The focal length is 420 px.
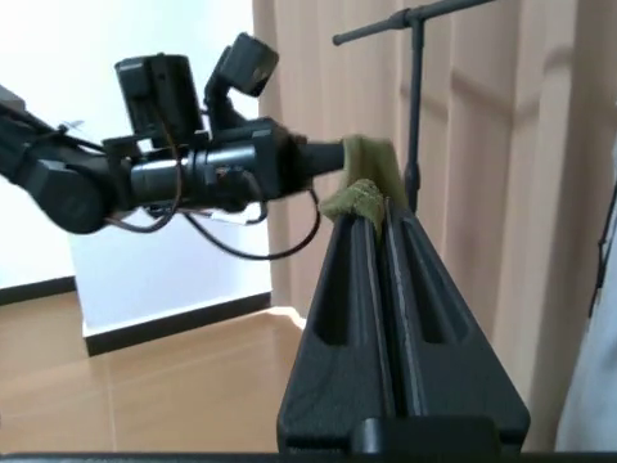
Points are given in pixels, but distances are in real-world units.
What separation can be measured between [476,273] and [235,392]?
39.48 inches

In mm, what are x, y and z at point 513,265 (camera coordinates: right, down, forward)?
(397, 67, 771)

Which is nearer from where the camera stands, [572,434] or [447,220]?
[572,434]

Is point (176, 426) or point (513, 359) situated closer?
point (513, 359)

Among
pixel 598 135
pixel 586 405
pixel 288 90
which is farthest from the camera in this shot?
pixel 288 90

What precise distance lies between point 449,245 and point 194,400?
1.030 metres

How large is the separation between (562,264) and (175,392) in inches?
52.17

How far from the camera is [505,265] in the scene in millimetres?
776

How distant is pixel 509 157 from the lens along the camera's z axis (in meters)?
0.725

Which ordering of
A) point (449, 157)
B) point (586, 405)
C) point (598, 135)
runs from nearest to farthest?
point (586, 405) → point (598, 135) → point (449, 157)

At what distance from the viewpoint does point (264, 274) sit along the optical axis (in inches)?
77.50

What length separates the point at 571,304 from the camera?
68.4 centimetres

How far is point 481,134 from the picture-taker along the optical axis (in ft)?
2.337

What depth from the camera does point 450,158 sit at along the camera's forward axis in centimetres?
88.5

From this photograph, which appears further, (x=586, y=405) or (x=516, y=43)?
(x=516, y=43)

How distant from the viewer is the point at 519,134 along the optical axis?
71.9cm

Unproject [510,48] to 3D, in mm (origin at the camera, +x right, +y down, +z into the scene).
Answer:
(343, -311, 671)

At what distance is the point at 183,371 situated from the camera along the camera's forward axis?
1.614 metres

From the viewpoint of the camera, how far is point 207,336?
1.829 m

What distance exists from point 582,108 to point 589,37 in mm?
104

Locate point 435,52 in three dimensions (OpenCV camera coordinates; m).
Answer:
(0.267, -0.378, 0.851)

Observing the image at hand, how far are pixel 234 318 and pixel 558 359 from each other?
149.1 cm
